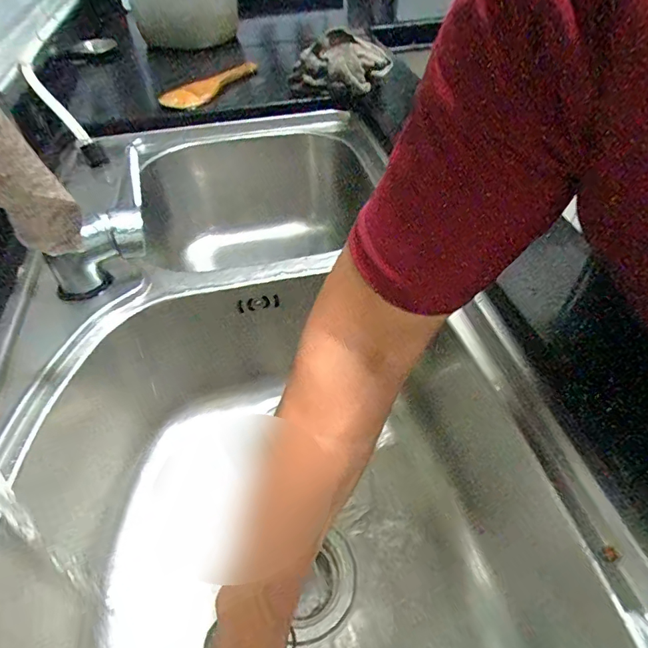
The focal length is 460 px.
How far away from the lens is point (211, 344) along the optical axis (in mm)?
510

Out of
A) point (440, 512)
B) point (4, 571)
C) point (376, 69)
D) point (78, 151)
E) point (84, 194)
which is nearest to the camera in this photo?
point (4, 571)

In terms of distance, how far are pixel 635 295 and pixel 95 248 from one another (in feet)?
1.469

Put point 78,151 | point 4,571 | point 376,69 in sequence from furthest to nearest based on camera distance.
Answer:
point 376,69, point 78,151, point 4,571

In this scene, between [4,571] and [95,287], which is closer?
[4,571]

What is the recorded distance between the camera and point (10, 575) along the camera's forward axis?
0.349m

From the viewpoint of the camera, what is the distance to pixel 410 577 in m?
0.440

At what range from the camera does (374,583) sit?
441mm

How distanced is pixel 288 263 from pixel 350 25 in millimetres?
1017

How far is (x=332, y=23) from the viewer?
1.154 meters

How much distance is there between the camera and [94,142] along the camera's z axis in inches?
25.01

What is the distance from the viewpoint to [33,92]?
62.9cm

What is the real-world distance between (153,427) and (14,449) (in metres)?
0.172

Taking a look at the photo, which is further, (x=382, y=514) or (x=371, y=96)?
(x=371, y=96)

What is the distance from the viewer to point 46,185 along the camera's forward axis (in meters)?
0.260

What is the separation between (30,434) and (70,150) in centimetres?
41.2

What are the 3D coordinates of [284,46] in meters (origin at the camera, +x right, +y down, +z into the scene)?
(-0.091, -0.639, 1.054)

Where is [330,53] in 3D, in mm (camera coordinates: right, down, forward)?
(9, -394, 668)

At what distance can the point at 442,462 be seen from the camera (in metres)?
0.478

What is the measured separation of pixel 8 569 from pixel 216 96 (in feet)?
2.104

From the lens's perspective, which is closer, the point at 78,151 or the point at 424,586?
the point at 424,586

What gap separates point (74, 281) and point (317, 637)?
1.293 ft

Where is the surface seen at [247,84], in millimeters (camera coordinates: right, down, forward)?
(-124, -390, 744)
